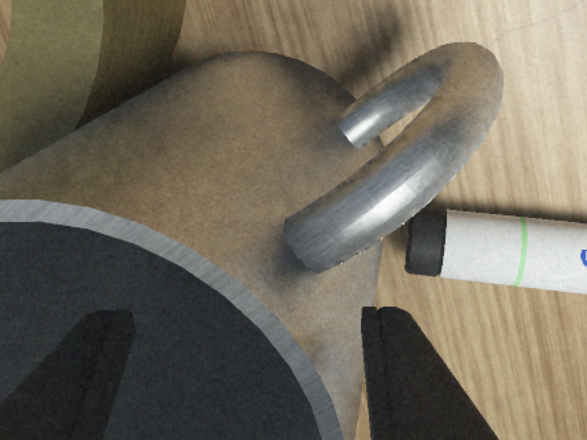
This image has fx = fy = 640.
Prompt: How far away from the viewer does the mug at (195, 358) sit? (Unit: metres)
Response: 0.169

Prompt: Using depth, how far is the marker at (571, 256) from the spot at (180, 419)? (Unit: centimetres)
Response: 10.4

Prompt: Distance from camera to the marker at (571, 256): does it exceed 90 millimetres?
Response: Yes.

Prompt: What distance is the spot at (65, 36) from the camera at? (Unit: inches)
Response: 5.1

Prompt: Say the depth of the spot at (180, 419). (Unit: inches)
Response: 5.9

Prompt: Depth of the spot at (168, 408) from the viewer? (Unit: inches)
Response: 6.0

